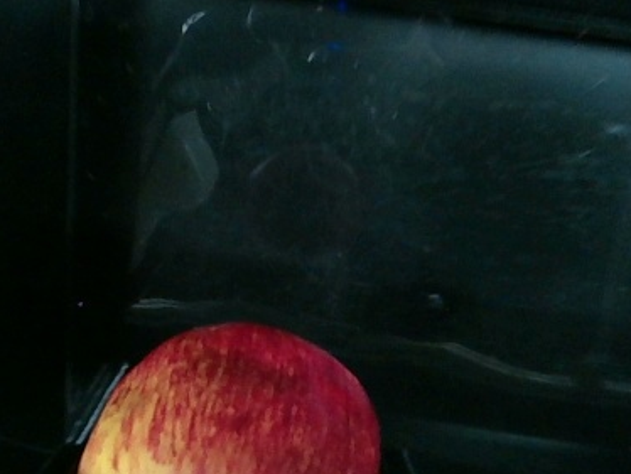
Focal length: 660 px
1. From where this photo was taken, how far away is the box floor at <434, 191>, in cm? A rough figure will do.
Looks like 25 cm.
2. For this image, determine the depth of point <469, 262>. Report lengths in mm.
258 mm from the camera.
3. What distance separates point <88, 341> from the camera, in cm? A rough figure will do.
About 28 cm from the camera.
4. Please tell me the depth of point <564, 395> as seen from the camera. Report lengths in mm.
Around 275 mm.
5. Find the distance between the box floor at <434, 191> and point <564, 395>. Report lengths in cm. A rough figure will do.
Somewhere around 10 cm.
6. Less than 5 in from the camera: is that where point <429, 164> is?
No
